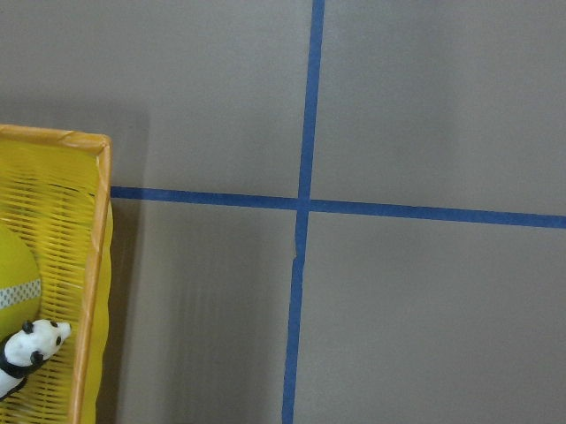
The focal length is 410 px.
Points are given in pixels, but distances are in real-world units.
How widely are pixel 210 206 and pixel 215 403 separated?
166 mm

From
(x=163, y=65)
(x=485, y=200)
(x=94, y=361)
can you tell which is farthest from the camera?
(x=163, y=65)

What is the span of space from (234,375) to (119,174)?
19.9 cm

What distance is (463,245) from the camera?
0.332m

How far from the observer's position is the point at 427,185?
1.102 ft

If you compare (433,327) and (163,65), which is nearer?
(433,327)

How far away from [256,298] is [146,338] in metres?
0.101

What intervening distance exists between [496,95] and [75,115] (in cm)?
35.9

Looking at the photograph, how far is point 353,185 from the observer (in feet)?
1.119

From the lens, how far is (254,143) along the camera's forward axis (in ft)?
1.142

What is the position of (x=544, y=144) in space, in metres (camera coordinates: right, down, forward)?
(0.210, -0.053, 0.329)

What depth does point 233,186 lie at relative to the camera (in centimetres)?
34.9

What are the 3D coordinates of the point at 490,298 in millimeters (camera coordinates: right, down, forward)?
(166, 71, 330)

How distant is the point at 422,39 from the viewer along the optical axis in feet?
1.112

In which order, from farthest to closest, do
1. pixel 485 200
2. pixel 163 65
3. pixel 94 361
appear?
pixel 163 65 → pixel 485 200 → pixel 94 361

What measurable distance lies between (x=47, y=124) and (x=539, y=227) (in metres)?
0.428

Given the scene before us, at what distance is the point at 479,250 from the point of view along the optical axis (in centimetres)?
33.1

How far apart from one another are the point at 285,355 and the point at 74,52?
324 millimetres

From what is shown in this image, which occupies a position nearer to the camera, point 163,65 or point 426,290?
point 426,290

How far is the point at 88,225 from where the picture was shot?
1.137 ft

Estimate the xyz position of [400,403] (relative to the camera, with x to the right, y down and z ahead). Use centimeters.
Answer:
(9.5, 15.7, 33.3)

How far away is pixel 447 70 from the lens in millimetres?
337
